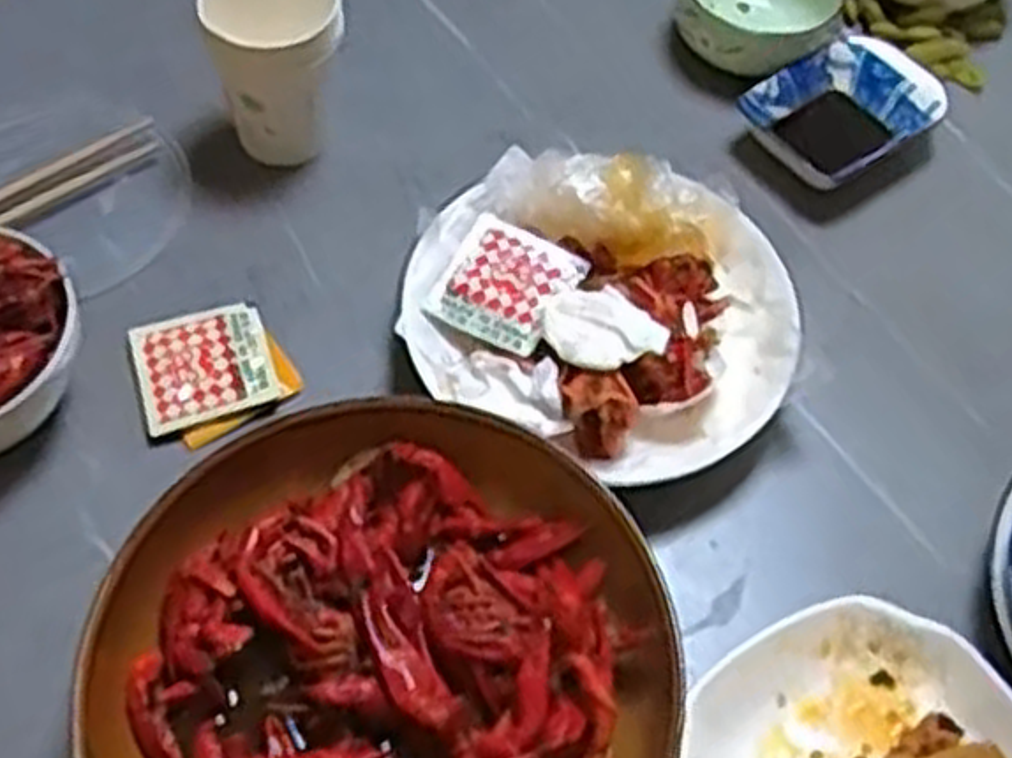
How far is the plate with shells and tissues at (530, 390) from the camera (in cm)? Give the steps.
Endpoints: (395, 321), (801, 321)
True size ≈ 20.8 cm
Size in the image = 801 - 395 = 406 px
Focal length ≈ 1250 px
Distance = focal length × true size / size in the image = 1250 × 20.8 / 406 = 64.0 cm
